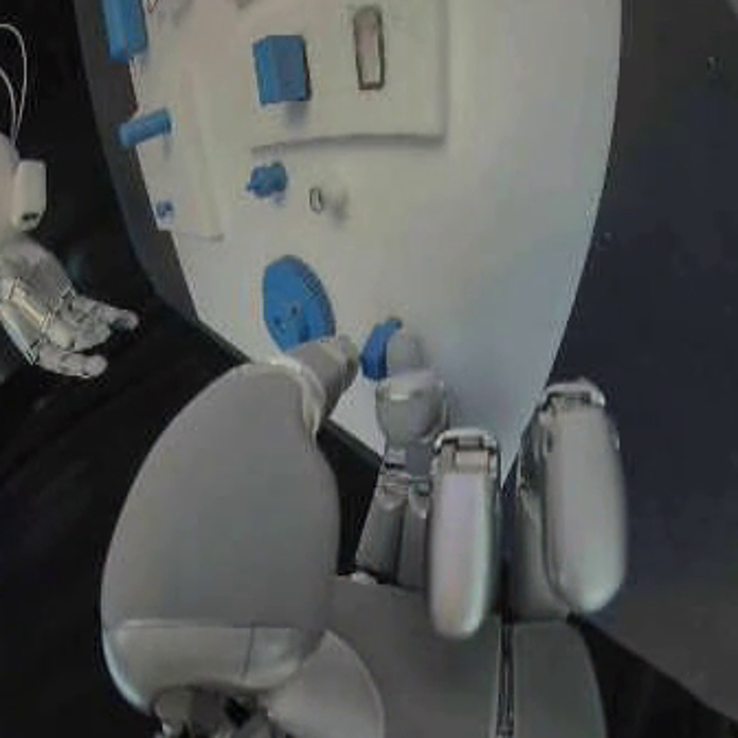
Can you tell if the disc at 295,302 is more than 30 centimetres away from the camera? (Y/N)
N
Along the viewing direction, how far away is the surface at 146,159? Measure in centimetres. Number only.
21.8
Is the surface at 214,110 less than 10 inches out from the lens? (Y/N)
Y
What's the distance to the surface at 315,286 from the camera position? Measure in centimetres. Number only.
16.6
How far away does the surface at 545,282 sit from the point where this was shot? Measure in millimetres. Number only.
100
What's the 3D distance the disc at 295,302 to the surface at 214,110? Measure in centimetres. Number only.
11.4
